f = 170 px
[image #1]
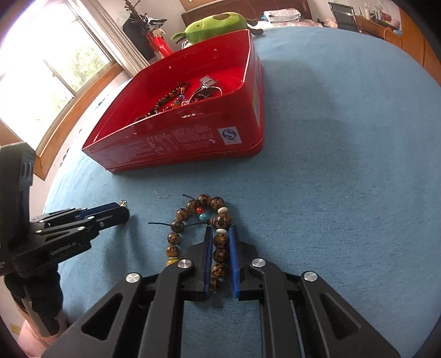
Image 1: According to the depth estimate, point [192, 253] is 3.6 inches from the camera.
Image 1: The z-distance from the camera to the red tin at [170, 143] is 6.0 inches.
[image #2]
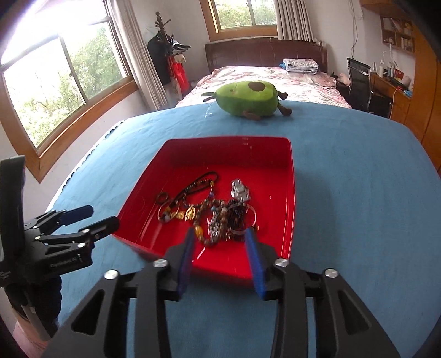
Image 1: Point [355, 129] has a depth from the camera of 4.9 inches.
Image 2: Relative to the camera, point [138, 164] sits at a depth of 16.9 inches.
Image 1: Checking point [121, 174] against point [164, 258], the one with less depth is point [164, 258].
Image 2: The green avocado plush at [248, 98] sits 16.0 inches from the camera.
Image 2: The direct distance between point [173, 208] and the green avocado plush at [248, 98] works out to 13.4 inches.
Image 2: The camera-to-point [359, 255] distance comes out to 7.0 inches.
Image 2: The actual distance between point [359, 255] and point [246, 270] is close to 7.0 inches.
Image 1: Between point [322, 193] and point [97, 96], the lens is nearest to point [322, 193].
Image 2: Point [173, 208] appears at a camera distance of 11.9 inches.
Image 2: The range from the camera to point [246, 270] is 8.3 inches.
